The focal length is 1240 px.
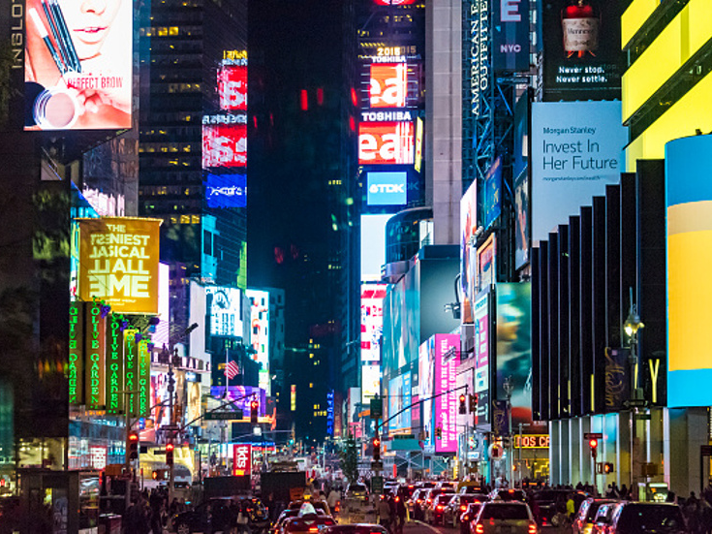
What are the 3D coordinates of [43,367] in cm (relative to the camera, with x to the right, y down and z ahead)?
(-1203, 387, 4768)

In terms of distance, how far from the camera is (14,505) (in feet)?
101

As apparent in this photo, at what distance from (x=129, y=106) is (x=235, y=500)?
66.8 ft

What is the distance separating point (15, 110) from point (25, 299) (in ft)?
113

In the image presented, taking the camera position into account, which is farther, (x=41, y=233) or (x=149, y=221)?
(x=149, y=221)

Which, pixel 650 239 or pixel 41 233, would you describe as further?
pixel 650 239

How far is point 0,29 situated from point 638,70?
37292mm

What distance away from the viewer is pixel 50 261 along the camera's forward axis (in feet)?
158

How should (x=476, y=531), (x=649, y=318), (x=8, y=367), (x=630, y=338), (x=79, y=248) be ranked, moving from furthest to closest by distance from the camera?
(x=79, y=248), (x=649, y=318), (x=630, y=338), (x=476, y=531), (x=8, y=367)

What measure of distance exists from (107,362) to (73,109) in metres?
14.3

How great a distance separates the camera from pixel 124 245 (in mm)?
69425

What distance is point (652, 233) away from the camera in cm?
5711

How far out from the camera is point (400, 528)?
41009mm

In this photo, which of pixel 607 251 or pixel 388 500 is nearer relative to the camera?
pixel 388 500

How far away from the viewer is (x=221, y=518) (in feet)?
145

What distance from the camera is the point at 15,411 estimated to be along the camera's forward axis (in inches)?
1317

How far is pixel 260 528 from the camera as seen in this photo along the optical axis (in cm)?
4545

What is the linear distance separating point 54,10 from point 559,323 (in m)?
36.1

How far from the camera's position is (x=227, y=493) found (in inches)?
2597

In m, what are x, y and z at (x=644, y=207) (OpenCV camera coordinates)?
(13.30, -2.72, 57.27)

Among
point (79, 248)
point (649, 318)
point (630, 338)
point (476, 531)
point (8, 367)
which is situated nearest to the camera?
point (8, 367)

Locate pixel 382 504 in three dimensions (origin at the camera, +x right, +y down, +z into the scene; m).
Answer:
(0.85, 7.69, 40.22)

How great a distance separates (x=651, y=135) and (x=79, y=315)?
33362 mm
